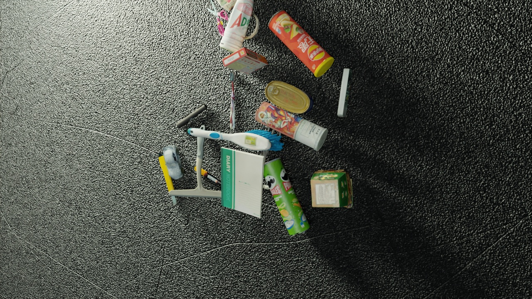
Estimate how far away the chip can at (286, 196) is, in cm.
116.6
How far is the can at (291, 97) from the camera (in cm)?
114.9
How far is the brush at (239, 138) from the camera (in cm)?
120.0
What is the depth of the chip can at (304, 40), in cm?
111.4
